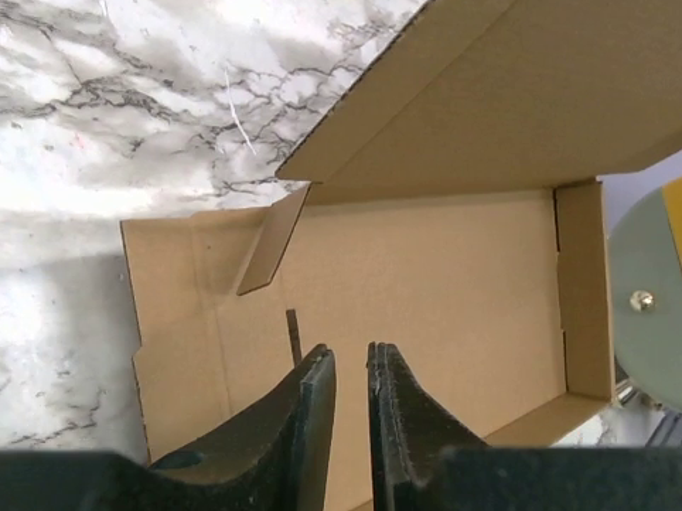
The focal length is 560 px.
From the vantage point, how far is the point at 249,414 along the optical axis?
94 millimetres

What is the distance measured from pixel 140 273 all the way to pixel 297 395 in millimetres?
87

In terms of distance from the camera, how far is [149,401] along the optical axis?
16.7 centimetres

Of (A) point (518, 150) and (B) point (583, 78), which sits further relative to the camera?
(A) point (518, 150)

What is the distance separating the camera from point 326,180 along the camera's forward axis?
0.634 feet

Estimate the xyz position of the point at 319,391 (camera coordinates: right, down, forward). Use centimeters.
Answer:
(-0.4, 2.7, 11.0)

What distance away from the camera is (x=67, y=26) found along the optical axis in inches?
8.34

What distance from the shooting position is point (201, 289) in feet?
0.598

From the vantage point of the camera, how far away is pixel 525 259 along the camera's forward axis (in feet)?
1.007

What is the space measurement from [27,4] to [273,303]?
13.4 centimetres

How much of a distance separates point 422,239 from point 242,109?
103mm

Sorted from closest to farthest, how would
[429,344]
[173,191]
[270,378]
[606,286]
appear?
[270,378], [173,191], [429,344], [606,286]

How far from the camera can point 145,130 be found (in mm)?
222

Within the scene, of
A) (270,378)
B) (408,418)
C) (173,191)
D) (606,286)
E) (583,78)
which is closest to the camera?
(408,418)

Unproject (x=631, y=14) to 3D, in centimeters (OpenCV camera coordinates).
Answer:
(7.8, -6.5, 14.6)

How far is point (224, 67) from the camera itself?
26.6 cm

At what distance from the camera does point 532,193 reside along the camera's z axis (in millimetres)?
312

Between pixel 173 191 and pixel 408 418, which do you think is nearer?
pixel 408 418

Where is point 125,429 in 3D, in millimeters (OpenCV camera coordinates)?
(-70, 56, 180)

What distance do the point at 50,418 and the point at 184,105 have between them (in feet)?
0.443

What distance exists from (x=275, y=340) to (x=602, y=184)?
0.216 meters

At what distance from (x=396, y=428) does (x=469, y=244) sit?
0.664 ft

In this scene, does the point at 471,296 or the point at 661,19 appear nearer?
the point at 661,19
